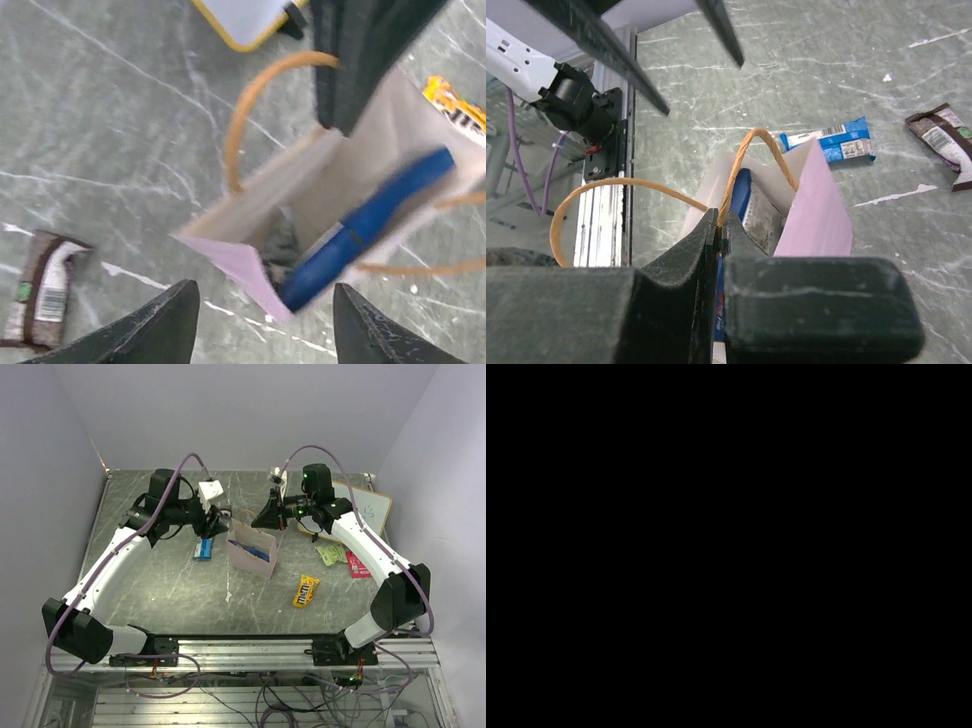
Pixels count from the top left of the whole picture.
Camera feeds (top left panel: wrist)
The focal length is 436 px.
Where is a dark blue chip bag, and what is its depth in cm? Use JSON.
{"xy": [368, 227], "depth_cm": 25.0}
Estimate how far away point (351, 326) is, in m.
0.12
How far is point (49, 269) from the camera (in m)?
0.41
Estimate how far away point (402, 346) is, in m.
0.09
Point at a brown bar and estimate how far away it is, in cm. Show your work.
Pixel: (45, 289)
Edge pixels: (29, 347), (65, 235)
Size in pixels = sqrt((65 - 29)^2 + (347 - 235)^2) = 118 px
Real size: about 10.9 cm
Depth = focal length * real size / size in pixels = 436 * 10.9 / 118 = 40.3 cm
